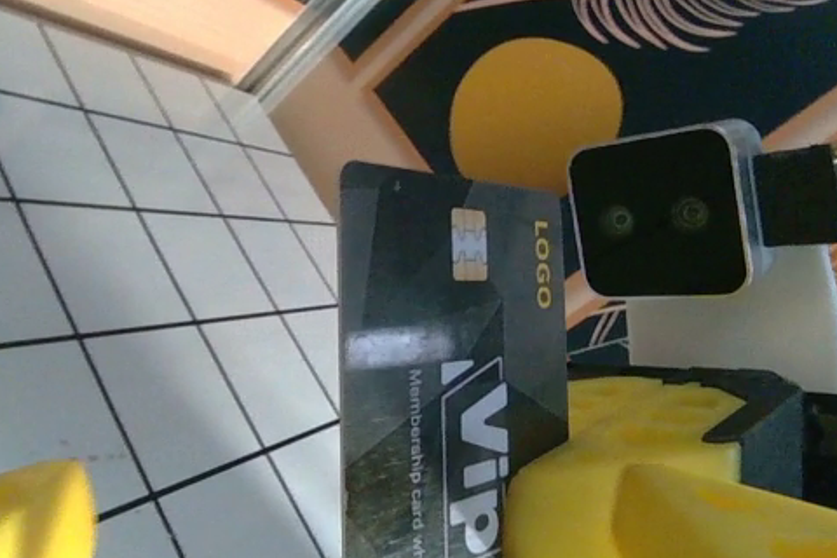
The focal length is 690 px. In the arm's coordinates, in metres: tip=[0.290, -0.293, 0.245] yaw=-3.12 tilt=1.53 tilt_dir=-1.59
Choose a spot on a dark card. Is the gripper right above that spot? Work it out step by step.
Dark card: at (454, 377)
Where the gripper would land: (350, 497)
Offset right in the image ≈ 0.004 m
Offset up in the image ≈ 0.014 m
Image right, in the arm's axes = (cos(yaw), sin(yaw)) = (cos(-3.12), sin(-3.12)) = (-1.000, -0.022)
Image up, in the arm's axes = (-sin(yaw), cos(yaw)) = (0.022, -1.000)
Move = offset right × image right + offset up × image up = 0.004 × (-1.000, -0.022) + 0.014 × (0.022, -1.000) = (-0.004, -0.014) m
Target = tip + move = (0.290, -0.293) + (-0.004, -0.014) = (0.286, -0.307) m
Length of the move = √((-0.004)² + (-0.014)²) = 0.015 m
Lined up (within 0.02 m)? 0.015 < 0.02, so yes
